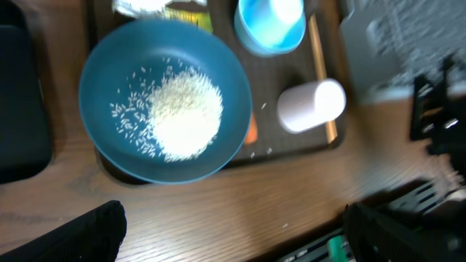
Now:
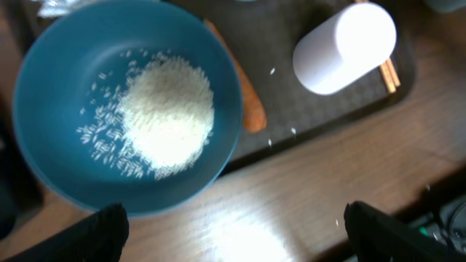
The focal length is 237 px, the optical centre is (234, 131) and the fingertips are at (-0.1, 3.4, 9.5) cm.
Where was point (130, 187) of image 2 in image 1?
[143, 162]
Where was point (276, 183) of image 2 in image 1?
[250, 186]
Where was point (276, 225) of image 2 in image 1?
[244, 219]
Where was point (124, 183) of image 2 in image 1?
[138, 158]
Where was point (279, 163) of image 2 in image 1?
[254, 171]
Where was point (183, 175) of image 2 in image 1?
[188, 163]
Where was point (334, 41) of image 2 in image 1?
[312, 97]
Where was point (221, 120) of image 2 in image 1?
[227, 128]
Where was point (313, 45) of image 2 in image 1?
[296, 96]
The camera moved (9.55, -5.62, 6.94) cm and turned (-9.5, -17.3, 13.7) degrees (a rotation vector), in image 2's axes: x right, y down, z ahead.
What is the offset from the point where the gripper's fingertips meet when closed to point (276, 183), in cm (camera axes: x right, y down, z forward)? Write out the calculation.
Match in image 1: (250, 186)
Lens distortion: small
Corrected for the turn = (250, 186) rotated by (9.5, 17.3, -13.7) degrees = (333, 134)
Disparity in x = 333 − 276 = 57 px
Pixels from centre = 333 − 234 = 99 px
Depth = (focal length × move right − pixels from centre × move ahead) / disparity = (237 × 9.55 − 99 × 6.94) / 57 = (2263.35 − 687.06) / 57 = 1576.29 / 57 = 27.7 cm
Right of the camera = (x − centre x) × depth / focal length = (276 − 234) × 27.7 / 237 = 4.9 cm
Down from the camera = (y − centre y) × depth / focal length = (183 − 131) × 27.7 / 237 = 6.1 cm
From the fingertips = (right, down, depth) − fingertips = (4.9, 6.1, 27.7) − (-0.1, 3.4, 9.5) = (5.0, 2.7, 18.2) cm
If I closed now, would that point be between the fingertips? no
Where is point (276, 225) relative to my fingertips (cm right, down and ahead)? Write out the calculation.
Match in image 1: (244, 219)
Lens distortion: small
Corrected for the turn = (244, 219) rotated by (9.5, 17.3, -13.7) degrees = (333, 168)
Disparity in x = 333 − 276 = 57 px
Pixels from centre = 333 − 234 = 99 px
Depth = (focal length × move right − pixels from centre × move ahead) / disparity = (237 × 9.55 − 99 × 6.94) / 57 = (2263.35 − 687.06) / 57 = 1576.29 / 57 = 27.7 cm
Right of the camera = (x − centre x) × depth / focal length = (276 − 234) × 27.7 / 237 = 4.9 cm
Down from the camera = (y − centre y) × depth / focal length = (225 − 131) × 27.7 / 237 = 11.0 cm
From the fingertips = (right, down, depth) − fingertips = (4.9, 11.0, 27.7) − (-0.1, 3.4, 9.5) = (5.0, 7.6, 18.2) cm
If I closed now, would that point be between the fingertips? no
